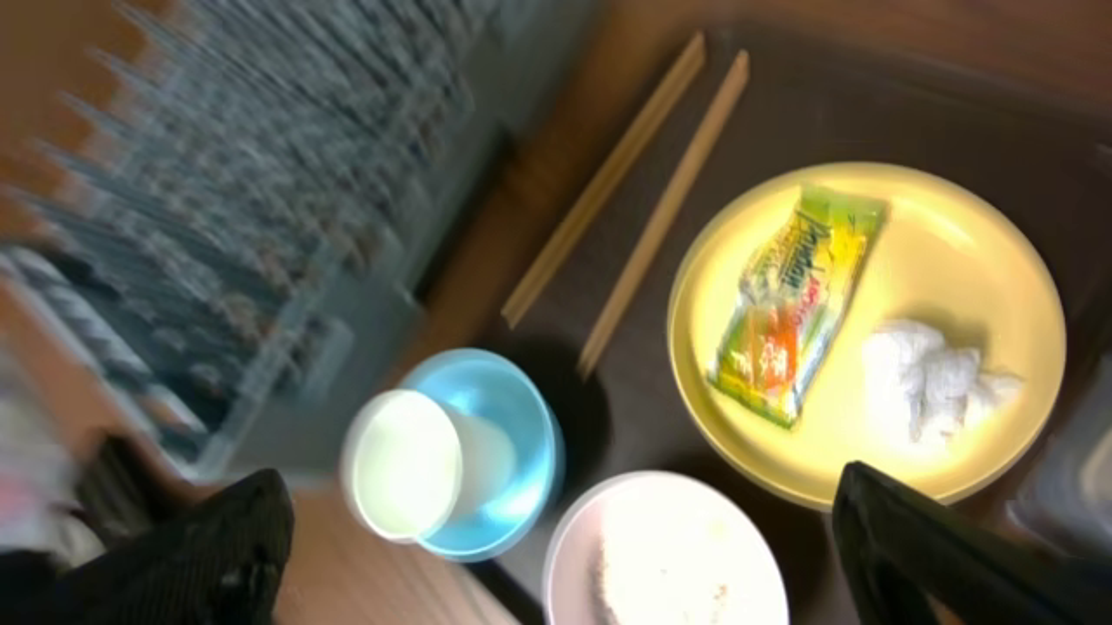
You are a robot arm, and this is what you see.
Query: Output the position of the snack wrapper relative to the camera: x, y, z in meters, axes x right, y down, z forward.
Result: (0.147, -0.025, 0.324)
